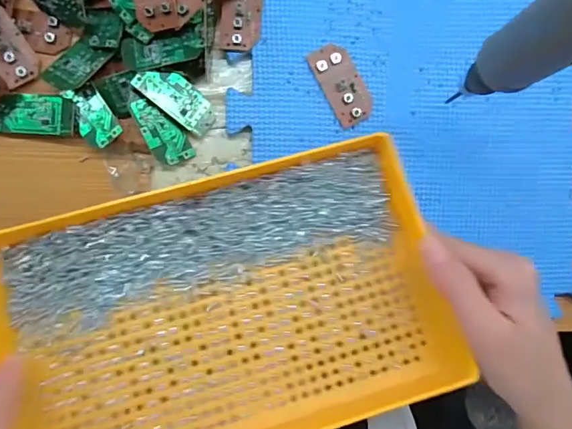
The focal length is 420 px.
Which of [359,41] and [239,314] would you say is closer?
[239,314]

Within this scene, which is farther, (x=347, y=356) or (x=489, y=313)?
(x=347, y=356)

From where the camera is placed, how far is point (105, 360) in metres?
0.24

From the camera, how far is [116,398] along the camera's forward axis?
0.23m

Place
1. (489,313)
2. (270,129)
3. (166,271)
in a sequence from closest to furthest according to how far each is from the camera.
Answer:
(489,313), (166,271), (270,129)

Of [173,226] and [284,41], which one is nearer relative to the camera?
[173,226]

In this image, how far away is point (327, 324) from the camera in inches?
9.91

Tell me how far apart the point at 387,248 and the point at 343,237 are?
0.092 feet

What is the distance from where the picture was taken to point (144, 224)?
0.24 metres

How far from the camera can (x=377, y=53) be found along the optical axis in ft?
1.05

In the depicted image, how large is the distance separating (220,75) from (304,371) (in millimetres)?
218

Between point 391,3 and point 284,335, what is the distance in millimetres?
257

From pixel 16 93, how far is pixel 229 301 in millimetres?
223

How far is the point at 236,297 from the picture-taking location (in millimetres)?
249

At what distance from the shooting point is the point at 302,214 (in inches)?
10.08

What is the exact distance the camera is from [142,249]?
0.803 feet

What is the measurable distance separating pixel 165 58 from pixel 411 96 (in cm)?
18.3

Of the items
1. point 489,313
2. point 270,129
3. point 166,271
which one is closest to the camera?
point 489,313

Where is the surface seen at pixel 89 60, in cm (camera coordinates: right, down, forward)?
(-14.2, -11.1, 29.9)

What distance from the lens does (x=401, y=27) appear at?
0.32m

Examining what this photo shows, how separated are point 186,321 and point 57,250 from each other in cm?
8.5

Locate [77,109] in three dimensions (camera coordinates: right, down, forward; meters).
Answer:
(-0.150, -0.076, 0.300)

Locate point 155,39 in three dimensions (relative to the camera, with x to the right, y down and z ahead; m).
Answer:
(-0.093, -0.124, 0.296)
